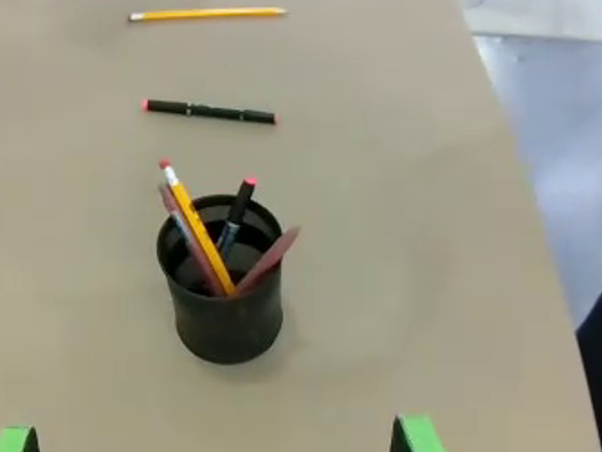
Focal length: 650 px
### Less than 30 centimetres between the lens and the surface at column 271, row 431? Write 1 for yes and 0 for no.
0

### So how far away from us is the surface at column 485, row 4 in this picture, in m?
2.384 metres

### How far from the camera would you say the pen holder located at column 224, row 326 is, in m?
0.429 metres

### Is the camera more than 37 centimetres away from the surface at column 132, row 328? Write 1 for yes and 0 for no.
1

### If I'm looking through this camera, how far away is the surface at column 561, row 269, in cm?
168.1 centimetres

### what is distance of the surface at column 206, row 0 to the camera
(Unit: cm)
74.4 centimetres

